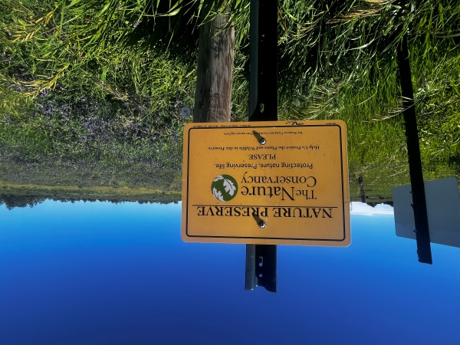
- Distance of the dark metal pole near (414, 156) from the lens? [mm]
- around 2328 mm
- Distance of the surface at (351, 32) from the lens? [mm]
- around 2442 mm
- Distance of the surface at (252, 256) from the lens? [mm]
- around 1279 mm
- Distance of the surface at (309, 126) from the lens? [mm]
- around 1240 mm
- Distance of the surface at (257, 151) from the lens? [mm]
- around 1246 mm
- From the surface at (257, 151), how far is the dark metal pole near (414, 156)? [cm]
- around 139.5 cm
